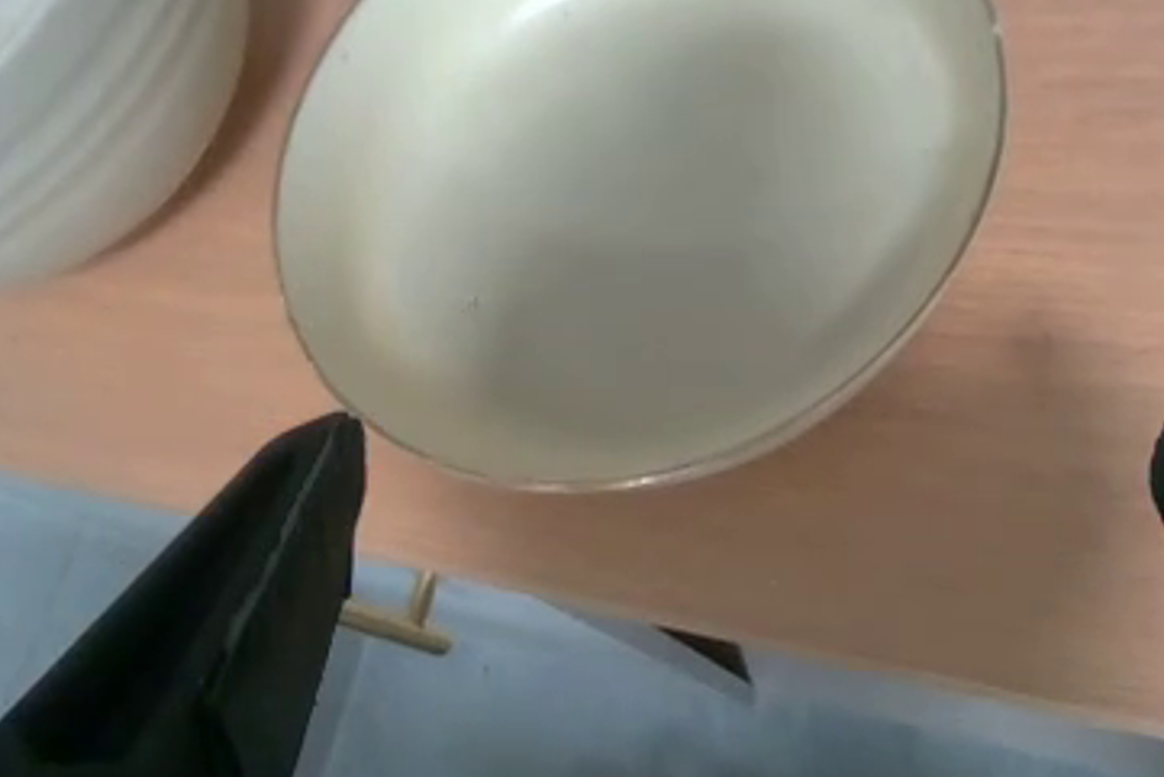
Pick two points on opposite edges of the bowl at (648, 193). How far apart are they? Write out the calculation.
Actual size ≈ 14.1 cm
Edges: (278, 193), (985, 193)
Apparent size = 985 - 278 = 707 px
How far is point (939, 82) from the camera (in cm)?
21.4
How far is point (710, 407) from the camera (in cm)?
21.4
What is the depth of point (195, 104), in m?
0.231
